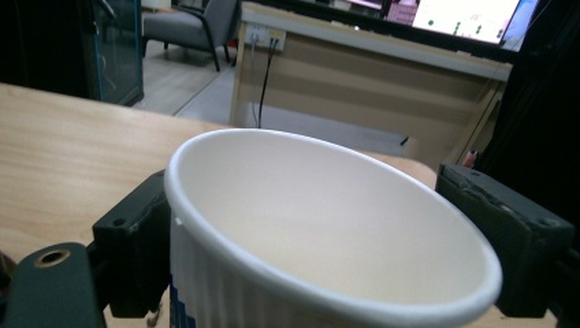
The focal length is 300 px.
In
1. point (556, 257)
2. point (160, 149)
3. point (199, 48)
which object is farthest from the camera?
point (199, 48)

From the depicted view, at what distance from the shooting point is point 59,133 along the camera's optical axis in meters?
0.263

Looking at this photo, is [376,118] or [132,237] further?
[376,118]

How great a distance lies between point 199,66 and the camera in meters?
3.079

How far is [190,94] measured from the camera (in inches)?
91.03

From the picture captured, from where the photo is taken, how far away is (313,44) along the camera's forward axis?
1299 mm

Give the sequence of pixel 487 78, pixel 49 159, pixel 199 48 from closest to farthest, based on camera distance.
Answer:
pixel 49 159, pixel 487 78, pixel 199 48

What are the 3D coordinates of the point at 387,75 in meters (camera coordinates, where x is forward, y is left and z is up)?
(1.363, -0.454, 0.404)

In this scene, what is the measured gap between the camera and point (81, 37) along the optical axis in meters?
1.163

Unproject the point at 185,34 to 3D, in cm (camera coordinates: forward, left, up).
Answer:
(285.2, 99.9, 124.3)

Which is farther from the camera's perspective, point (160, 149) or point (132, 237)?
point (160, 149)

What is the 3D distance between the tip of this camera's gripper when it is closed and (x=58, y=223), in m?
0.164

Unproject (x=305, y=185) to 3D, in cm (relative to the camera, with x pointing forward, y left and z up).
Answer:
(11.1, -0.6, -0.8)

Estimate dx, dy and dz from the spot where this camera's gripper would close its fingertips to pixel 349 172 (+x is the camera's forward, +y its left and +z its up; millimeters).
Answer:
(0, -14, 3)

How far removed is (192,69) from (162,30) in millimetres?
427

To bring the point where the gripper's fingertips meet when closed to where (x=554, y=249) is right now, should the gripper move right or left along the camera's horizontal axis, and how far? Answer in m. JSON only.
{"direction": "right", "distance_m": 0.047}

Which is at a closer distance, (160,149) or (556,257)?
(556,257)

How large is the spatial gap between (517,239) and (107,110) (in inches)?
14.35

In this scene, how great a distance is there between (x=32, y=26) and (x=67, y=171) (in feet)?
3.897

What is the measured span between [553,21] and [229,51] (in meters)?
3.292

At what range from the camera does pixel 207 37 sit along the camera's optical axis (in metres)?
2.919

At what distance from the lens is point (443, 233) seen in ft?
0.269

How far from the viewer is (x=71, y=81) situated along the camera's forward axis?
1.209 meters

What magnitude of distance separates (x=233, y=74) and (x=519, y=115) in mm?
2573

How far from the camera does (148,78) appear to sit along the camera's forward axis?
7.999ft

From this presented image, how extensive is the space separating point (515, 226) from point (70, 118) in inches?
13.93

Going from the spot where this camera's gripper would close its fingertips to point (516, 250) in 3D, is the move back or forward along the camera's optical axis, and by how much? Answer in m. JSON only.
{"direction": "back", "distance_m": 0.046}
